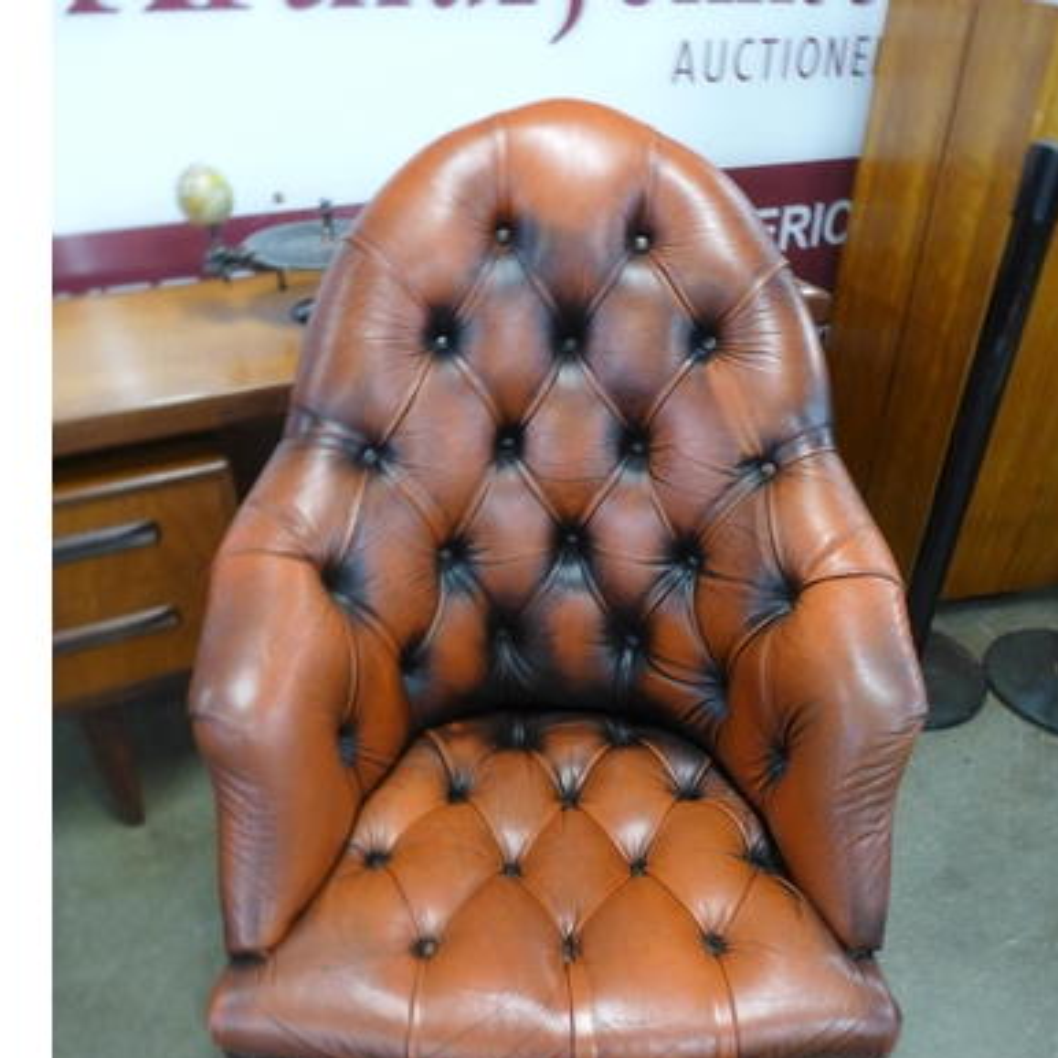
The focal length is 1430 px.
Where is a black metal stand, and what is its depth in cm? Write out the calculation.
Pixel: (979, 423)
Opposite edges: (930, 724), (1045, 143)
Apparent size = √((1045 − 930)² + (724 − 143)²) = 592 px
Actual size ≈ 80.4 cm
Distance = focal length × actual size ÷ apparent size = 1430 × 80.4 ÷ 592 = 194.2 cm
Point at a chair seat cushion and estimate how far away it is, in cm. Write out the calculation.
Pixel: (560, 927)
Opposite edges: (231, 966), (872, 960)
Apparent size = √((872 − 231)² + (966 − 960)²) = 641 px
Actual size ≈ 62.2 cm
Distance = focal length × actual size ÷ apparent size = 1430 × 62.2 ÷ 641 = 138.8 cm
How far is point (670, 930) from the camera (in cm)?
139.3
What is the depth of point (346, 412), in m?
1.461
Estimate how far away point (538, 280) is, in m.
1.482
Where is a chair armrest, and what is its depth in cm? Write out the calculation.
Pixel: (283, 724)
Opposite edges: (267, 478), (283, 933)
Apparent size = √((283 − 267)² + (933 − 478)²) = 455 px
Actual size ≈ 43.7 cm
Distance = focal length × actual size ÷ apparent size = 1430 × 43.7 ÷ 455 = 137.3 cm
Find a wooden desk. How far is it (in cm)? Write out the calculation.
Pixel: (152, 478)
Opposite edges: (124, 818), (201, 286)
Apparent size = √((201 − 124)² + (818 − 286)²) = 538 px
Actual size ≈ 65.6 cm
Distance = focal length × actual size ÷ apparent size = 1430 × 65.6 ÷ 538 = 174.4 cm
